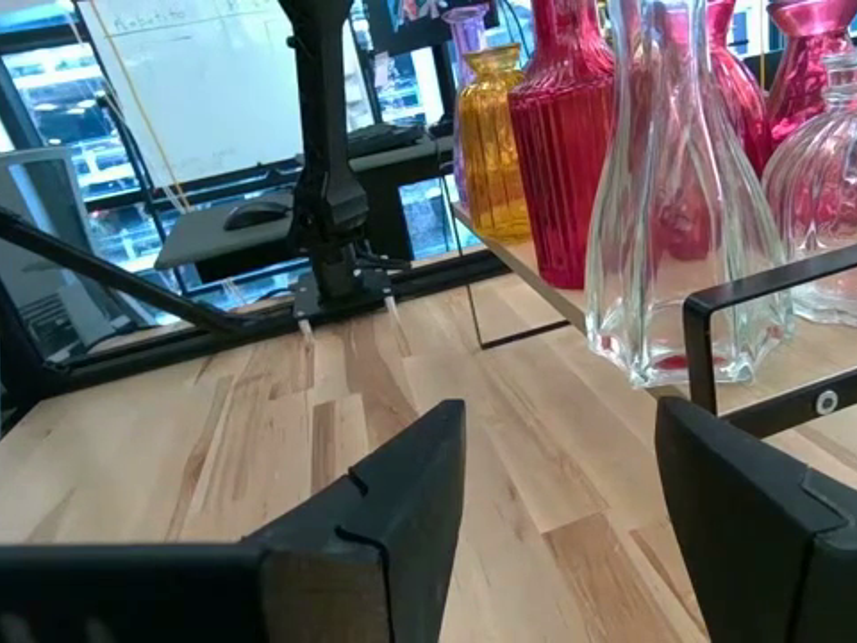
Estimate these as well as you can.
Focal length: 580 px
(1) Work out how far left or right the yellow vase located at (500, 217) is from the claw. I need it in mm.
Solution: About 16 mm left.
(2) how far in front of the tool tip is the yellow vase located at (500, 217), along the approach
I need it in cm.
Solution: 27.0 cm in the pointing direction.
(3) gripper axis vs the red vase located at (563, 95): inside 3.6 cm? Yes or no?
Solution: no
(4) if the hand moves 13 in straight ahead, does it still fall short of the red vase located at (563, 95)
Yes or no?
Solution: no
